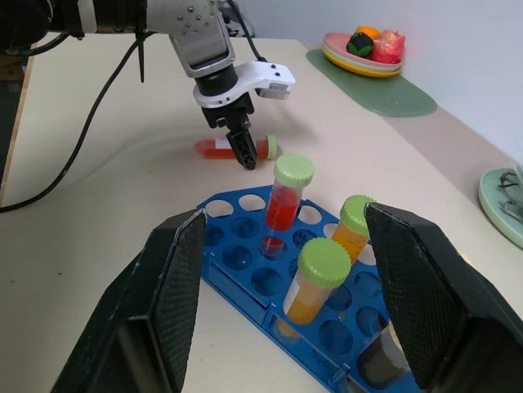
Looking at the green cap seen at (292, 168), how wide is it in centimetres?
about 3.2 centimetres
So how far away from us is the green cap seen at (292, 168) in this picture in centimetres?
about 27.9 centimetres
